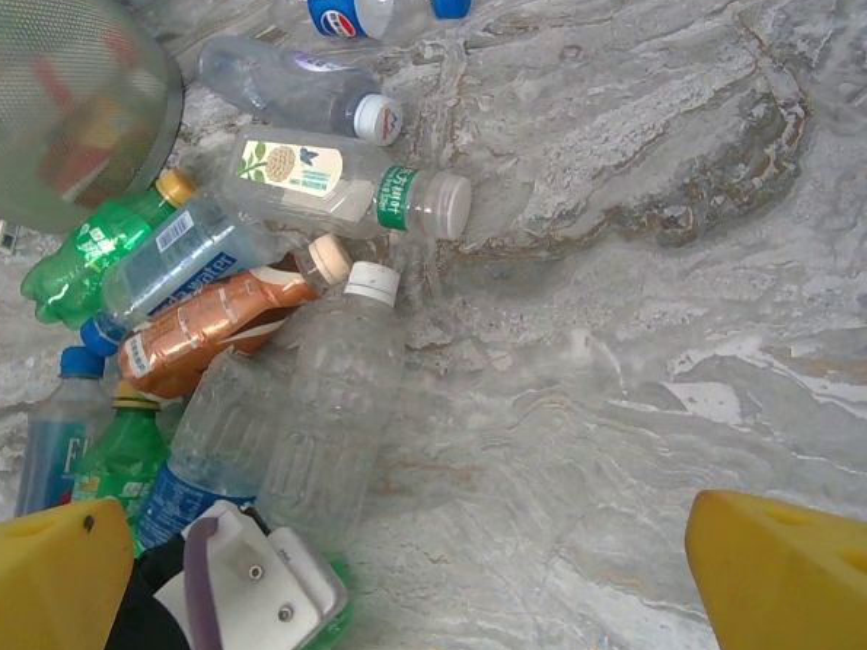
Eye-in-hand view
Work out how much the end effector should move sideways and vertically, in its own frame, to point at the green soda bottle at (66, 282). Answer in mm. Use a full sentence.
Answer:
The gripper should go 260 millimetres to the left and 96 millimetres down.
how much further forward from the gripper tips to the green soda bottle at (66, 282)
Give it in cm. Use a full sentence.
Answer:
The green soda bottle at (66, 282) lies ahead of the gripper tips, along the gripper axis, by 33.6 centimetres.
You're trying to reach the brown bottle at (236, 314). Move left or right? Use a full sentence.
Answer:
To reach the brown bottle at (236, 314), the hand has to go left.
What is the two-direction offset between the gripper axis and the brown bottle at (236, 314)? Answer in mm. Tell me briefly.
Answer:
Go 106 millimetres to the left and 87 millimetres down.
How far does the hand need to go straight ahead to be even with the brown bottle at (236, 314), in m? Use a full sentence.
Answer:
Measured along the approach axis, the fingertips are short of the brown bottle at (236, 314) by 0.259 metres.
